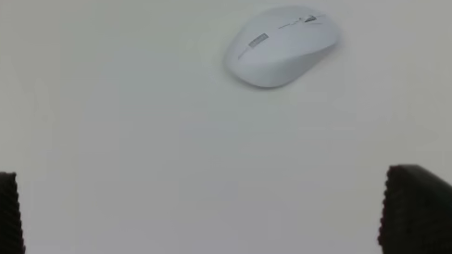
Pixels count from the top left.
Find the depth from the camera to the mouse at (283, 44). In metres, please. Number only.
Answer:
0.452
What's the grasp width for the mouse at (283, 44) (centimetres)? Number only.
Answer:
6.4
